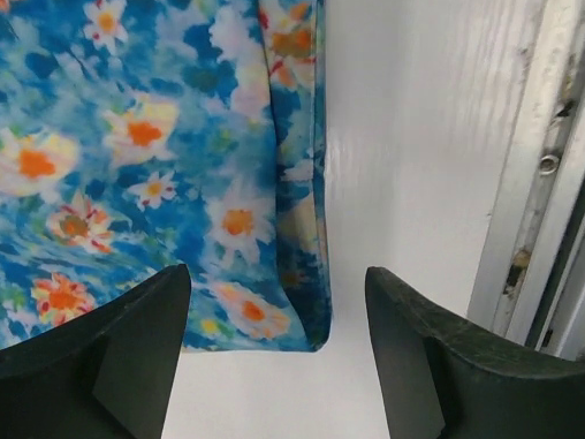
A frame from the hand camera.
- Depth of pixel <502, 290> from the viewer? Report lengths in cm. Reply in plain English.
- The camera is separated from pixel <502, 290> by 20.4 cm.
- Hey, which is nearer the camera, pixel <120, 153> or pixel <584, 63>? Reply in plain English.
- Measured from the camera, the closer of pixel <120, 153> and pixel <584, 63> is pixel <584, 63>.
- Say which is more distant from the camera: pixel <507, 81> or pixel <501, 218>. Reply in plain English.
- As for pixel <507, 81> and pixel <501, 218>, the farther away is pixel <501, 218>.
